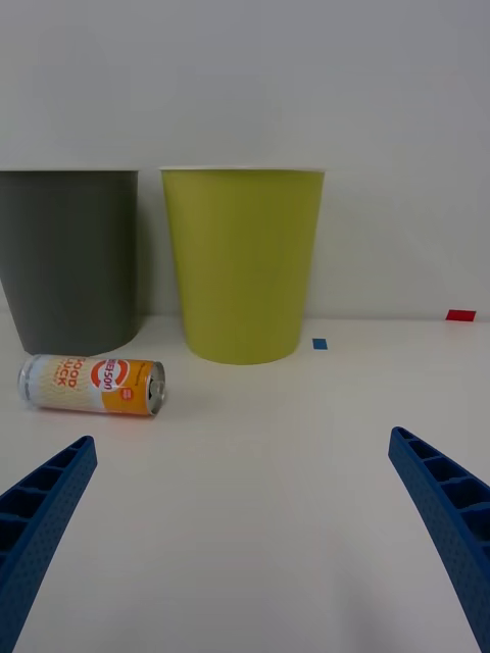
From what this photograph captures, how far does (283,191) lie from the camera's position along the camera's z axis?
42.0 centimetres

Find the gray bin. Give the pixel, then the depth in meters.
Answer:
(71, 256), 0.464 meters

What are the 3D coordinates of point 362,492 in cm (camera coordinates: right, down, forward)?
(9.0, 12.5, 30.1)

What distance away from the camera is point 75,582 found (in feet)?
0.77

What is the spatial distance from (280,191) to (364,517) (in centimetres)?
31.3

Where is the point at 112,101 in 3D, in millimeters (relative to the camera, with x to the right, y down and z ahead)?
(-182, -314, 551)

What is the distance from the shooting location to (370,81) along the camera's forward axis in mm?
532

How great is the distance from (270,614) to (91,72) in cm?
63.9

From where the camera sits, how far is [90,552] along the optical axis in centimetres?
25.2

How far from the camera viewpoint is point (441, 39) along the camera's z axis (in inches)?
20.16

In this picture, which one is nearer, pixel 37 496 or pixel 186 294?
pixel 37 496

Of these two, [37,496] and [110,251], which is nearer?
[37,496]

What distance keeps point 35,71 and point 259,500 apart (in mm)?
614

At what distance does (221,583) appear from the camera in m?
0.23

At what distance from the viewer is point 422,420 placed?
15.28 inches

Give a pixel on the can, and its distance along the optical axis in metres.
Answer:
(91, 385), 0.372 metres

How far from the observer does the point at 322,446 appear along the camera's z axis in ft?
1.15

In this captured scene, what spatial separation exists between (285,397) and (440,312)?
37.3 centimetres

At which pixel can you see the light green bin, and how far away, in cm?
(246,260), 44.7 cm

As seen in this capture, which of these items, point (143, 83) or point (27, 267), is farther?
point (143, 83)
